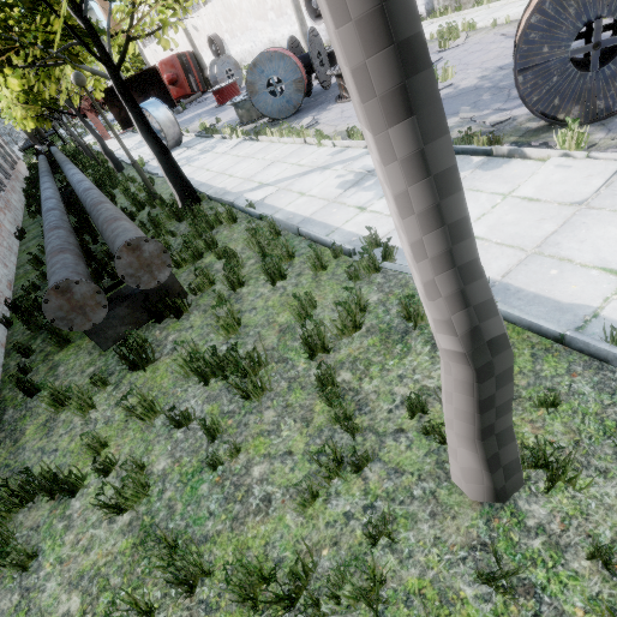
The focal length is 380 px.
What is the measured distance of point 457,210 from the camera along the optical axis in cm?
143

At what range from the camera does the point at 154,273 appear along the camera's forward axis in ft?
18.6

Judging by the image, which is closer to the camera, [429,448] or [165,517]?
[429,448]

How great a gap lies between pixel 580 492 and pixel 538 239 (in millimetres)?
3003

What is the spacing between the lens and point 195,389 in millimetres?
4660

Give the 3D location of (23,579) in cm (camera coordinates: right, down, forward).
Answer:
(-260, 249, 351)

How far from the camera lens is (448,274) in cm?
161

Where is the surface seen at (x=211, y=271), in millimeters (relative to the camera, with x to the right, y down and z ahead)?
(-1705, -628, 6988)

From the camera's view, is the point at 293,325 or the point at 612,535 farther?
the point at 293,325

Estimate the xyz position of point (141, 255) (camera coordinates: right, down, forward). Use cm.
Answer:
(-232, -72, 551)

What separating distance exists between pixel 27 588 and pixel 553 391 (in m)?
4.86

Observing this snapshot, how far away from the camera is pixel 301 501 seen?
2.92 meters

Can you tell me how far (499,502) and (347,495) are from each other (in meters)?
1.11

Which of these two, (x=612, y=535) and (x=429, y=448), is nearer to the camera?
(x=612, y=535)

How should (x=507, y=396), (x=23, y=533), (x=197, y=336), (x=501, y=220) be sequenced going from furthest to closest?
1. (x=197, y=336)
2. (x=501, y=220)
3. (x=23, y=533)
4. (x=507, y=396)

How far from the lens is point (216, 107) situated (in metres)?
24.2

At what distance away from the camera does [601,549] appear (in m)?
2.04

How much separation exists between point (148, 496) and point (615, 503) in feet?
12.4

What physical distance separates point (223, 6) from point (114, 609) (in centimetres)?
4242

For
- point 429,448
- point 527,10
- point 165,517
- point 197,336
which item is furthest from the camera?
point 527,10

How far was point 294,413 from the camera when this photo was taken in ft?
12.4

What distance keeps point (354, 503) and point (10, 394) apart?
6150mm

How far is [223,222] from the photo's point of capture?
8417 millimetres
